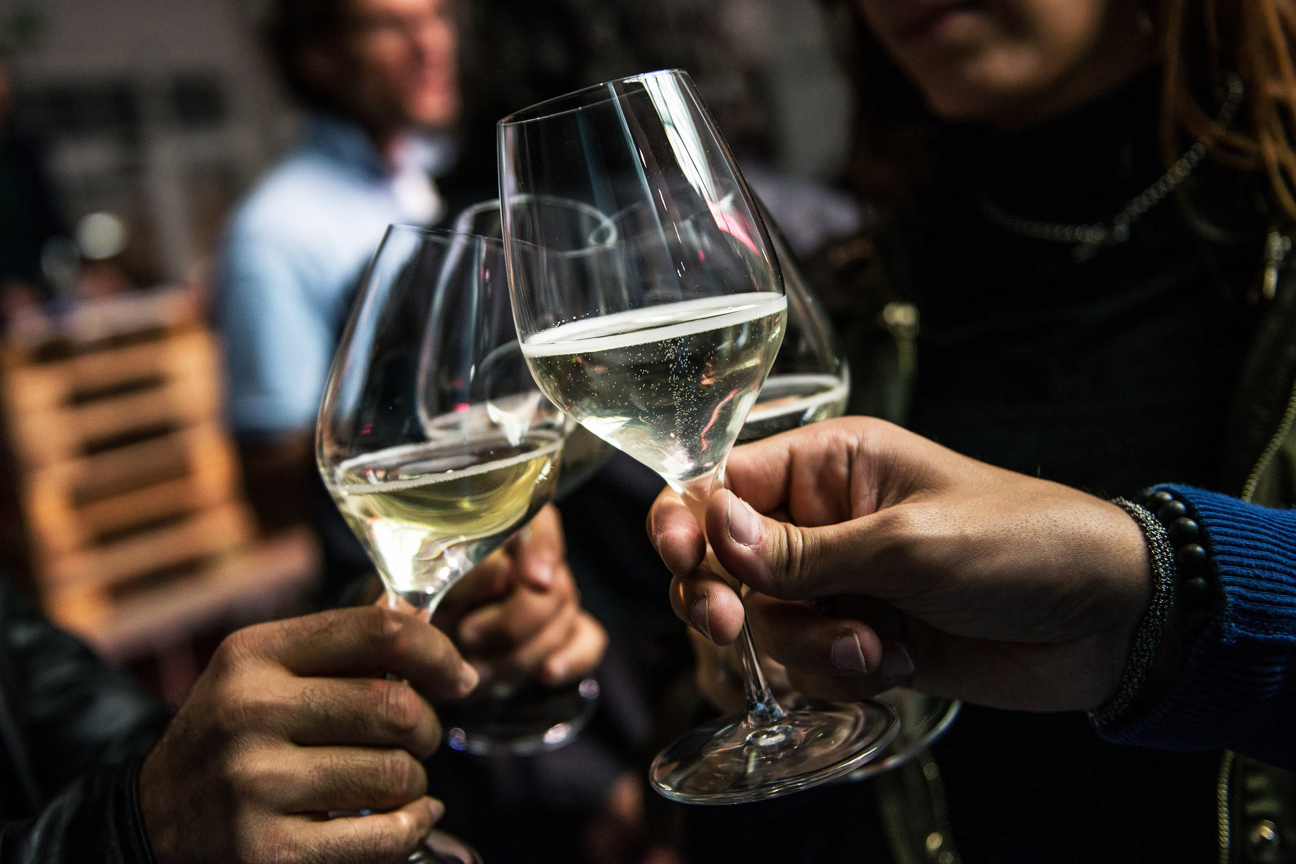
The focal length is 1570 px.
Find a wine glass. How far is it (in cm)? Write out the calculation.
Pixel: (665, 362)
Opposite edges: (592, 87), (784, 792)
Apparent size = √((784 - 592)² + (792 - 87)²) = 731 px
True size ≈ 21.1 cm
Distance = focal length · true size / apparent size = 1570 · 21.1 / 731 = 45.3 cm
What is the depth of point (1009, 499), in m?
0.461
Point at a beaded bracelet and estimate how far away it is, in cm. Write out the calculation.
Pixel: (1166, 591)
Opposite edges: (1118, 723), (1182, 503)
Apparent size = √((1182 - 1118)² + (723 - 503)²) = 229 px
True size ≈ 6.9 cm
Distance = focal length · true size / apparent size = 1570 · 6.9 / 229 = 47.3 cm
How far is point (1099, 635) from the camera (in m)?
0.482
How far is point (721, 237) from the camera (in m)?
0.449
